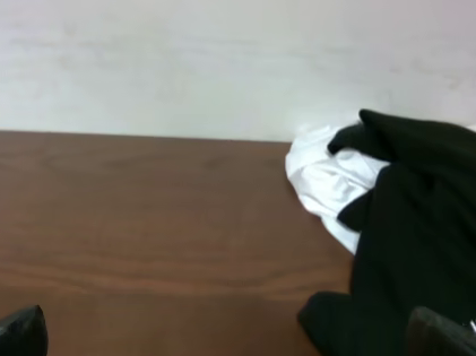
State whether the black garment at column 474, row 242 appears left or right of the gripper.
right
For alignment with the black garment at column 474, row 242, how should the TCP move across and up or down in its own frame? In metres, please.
right: 0.214, down: 0.091
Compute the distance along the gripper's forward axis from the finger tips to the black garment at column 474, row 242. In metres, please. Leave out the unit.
0.200
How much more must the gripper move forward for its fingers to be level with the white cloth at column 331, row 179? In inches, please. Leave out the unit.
14.0
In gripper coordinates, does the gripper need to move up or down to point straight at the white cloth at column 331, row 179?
down
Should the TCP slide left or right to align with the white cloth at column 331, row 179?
right
